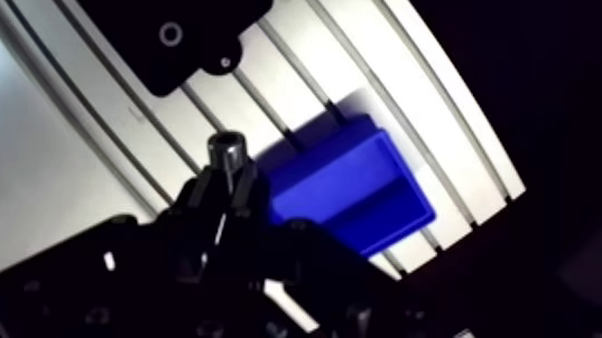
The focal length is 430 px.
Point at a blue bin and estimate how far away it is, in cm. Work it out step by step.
Pixel: (346, 186)
Endpoints: (311, 149), (376, 252)
Span in the image = √((376 − 311)² + (252 − 149)²) = 122 px
Real span ≈ 11.5 cm
Distance from the camera = focal length × real span / span in the image = 430 × 11.5 / 122 = 40.5 cm
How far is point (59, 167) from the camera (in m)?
0.427
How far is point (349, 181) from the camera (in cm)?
44.3
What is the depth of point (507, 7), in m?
1.248
